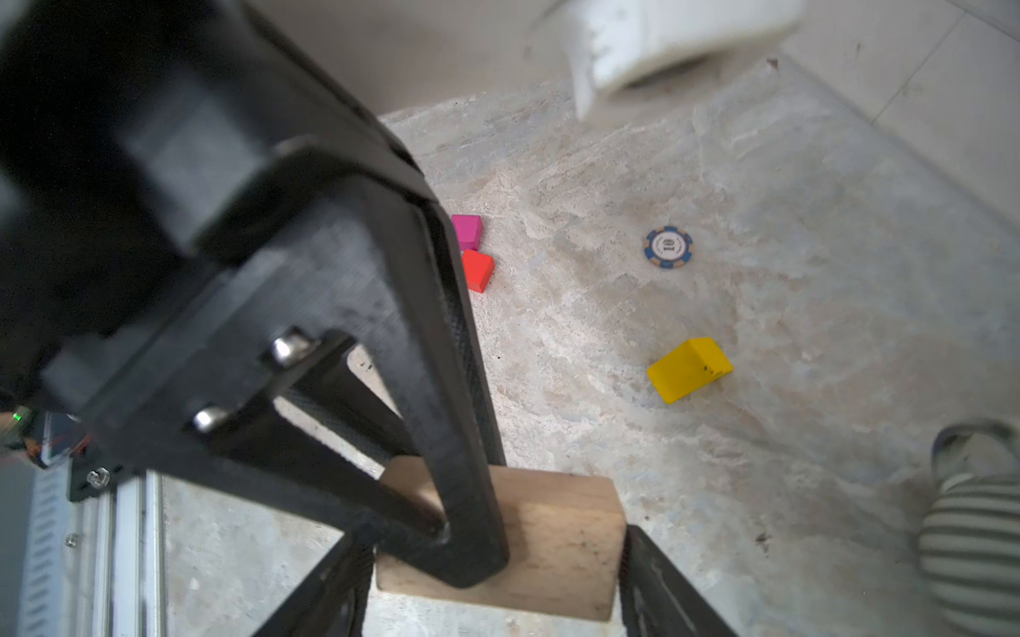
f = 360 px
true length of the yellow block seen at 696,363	2 in
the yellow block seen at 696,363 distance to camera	10 in
